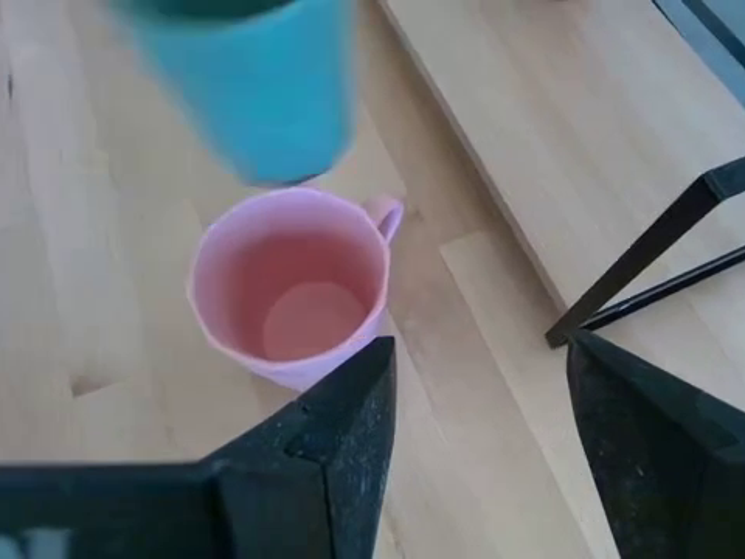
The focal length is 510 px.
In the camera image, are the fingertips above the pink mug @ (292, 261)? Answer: no
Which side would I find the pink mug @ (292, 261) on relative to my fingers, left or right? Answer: left
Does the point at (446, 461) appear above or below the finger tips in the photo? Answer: below
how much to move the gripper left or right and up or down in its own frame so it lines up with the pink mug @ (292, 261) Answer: left by 9.2 centimetres, then down by 3.6 centimetres
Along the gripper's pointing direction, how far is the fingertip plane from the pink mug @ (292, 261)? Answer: 18.1 centimetres
